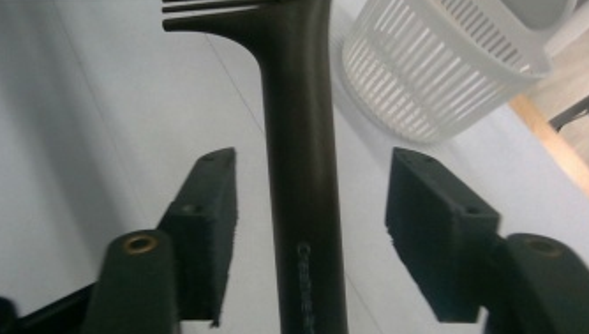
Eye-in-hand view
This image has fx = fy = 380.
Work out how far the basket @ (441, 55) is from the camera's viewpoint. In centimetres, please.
25 cm.
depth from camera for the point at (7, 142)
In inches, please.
7 in.
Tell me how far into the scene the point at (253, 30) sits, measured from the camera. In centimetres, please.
9 cm.
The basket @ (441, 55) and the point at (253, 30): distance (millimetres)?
198 mm.
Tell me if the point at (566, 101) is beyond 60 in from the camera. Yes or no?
Yes.
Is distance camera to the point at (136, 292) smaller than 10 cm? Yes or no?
Yes.
